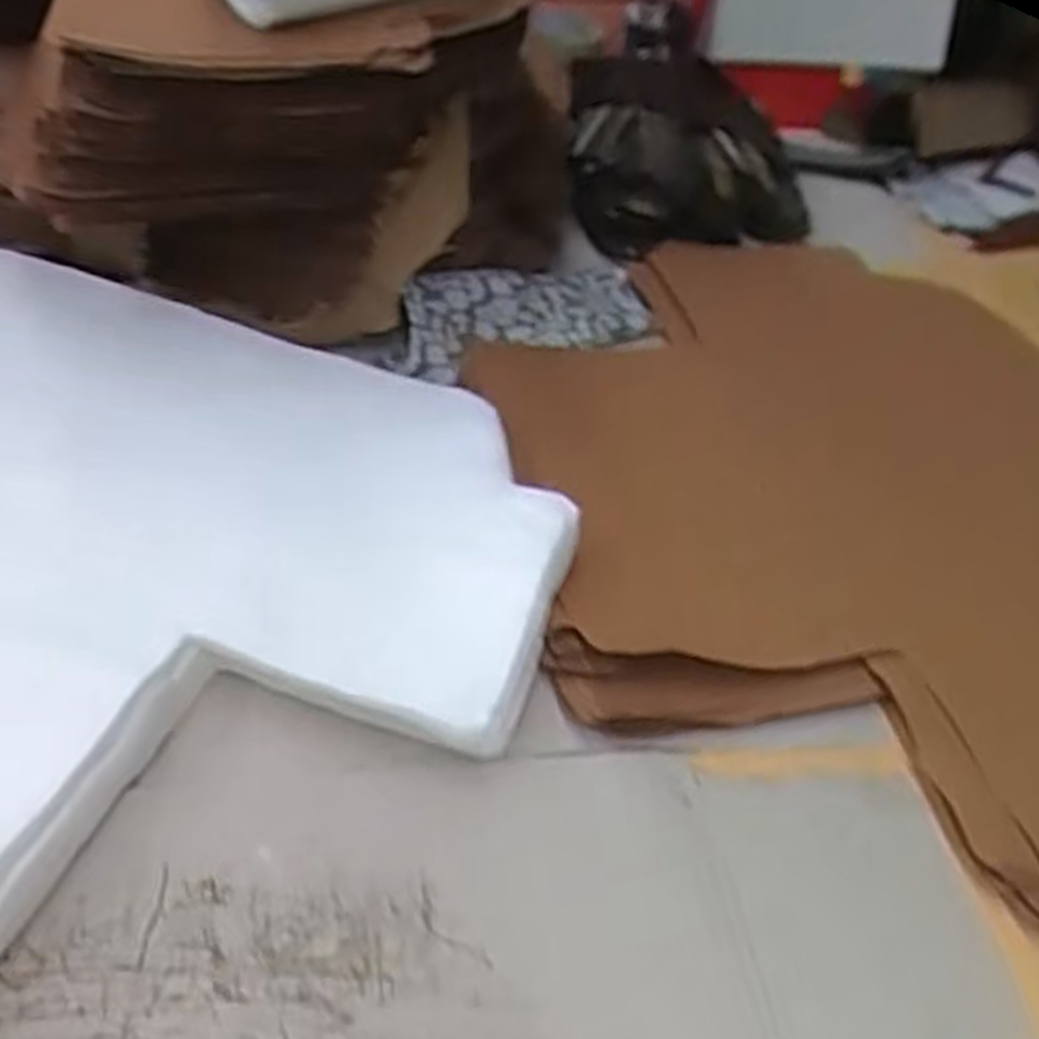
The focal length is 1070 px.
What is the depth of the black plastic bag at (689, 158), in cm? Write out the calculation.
Edges: (569, 171), (794, 171)
Actual span ≈ 14.5 cm
Span in pixels = 794 - 569 = 225 px
Depth = focal length · actual span / span in pixels = 1070 · 14.5 / 225 = 69.0 cm
